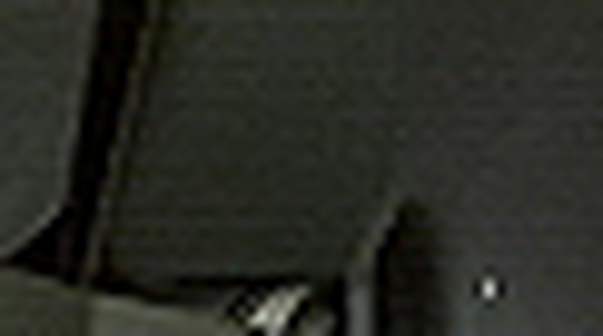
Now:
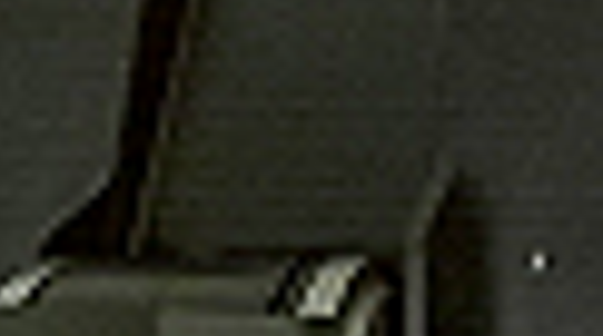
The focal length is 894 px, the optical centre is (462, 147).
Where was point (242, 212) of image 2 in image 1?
[194, 241]
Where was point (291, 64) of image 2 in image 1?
[245, 90]
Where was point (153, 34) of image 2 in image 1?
[105, 62]
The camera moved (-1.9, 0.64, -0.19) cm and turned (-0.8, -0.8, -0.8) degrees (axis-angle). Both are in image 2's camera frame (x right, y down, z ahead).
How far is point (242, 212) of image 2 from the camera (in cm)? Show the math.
In image 1: (194, 241)
Lens distortion: small
Without the rotation = (194, 241) rotated by (0.8, 0.8, 0.8) degrees = (207, 224)
Disparity in x = 207 - 242 = -35 px
Pixels from centre = 207 - 462 = -255 px
Depth = (focal length × move right - pixels from centre × move ahead) / disparity = (894 × (-1.9) - (-255) × (-0.19)) / (-35) = (-1698.6 - 48.45) / (-35) = -1747.05 / (-35) = 49.9 cm
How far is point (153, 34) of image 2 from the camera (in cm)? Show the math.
In image 1: (105, 62)
Lens distortion: small
Without the rotation = (105, 62) rotated by (0.8, 0.8, 0.8) degrees = (120, 45)
Disparity in x = 120 - 153 = -33 px
Pixels from centre = 120 - 462 = -342 px
Depth = (focal length × move right - pixels from centre × move ahead) / disparity = (894 × (-1.9) - (-342) × (-0.19)) / (-33) = (-1698.6 - 64.98) / (-33) = -1763.58 / (-33) = 53.4 cm
